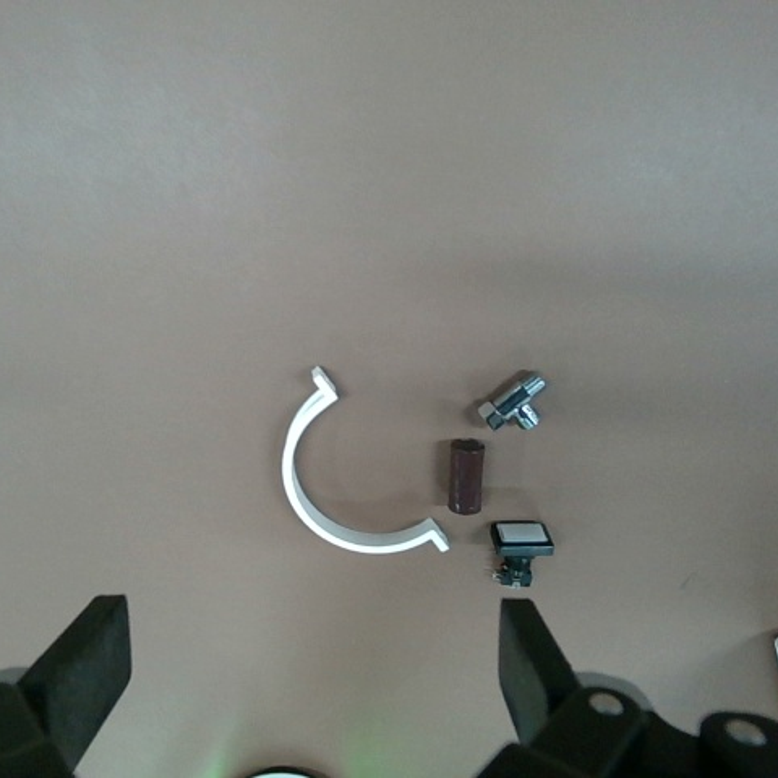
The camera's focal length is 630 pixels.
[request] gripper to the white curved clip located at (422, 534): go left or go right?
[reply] Right.
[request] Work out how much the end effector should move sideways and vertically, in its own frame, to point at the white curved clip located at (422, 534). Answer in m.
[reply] Right 0.071 m, down 0.095 m.
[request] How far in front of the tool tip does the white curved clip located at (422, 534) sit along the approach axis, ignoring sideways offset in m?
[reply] 0.389 m.
